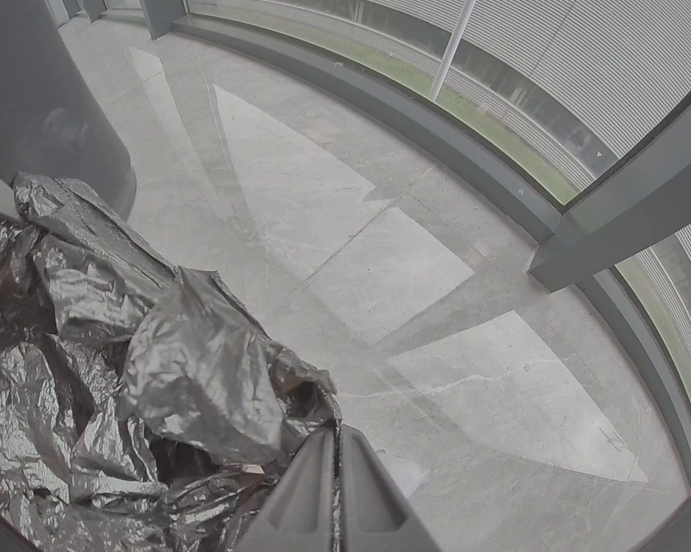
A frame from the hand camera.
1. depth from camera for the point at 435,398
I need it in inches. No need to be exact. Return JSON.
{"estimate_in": 13}
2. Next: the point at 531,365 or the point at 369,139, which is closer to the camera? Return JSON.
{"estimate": "point at 531,365"}
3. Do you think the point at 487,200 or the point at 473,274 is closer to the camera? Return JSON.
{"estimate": "point at 473,274"}
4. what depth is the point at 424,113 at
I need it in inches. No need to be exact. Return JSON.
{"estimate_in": 20}
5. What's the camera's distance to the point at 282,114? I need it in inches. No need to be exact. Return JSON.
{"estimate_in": 20}
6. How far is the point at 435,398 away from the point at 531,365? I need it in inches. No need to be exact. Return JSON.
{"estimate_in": 7}
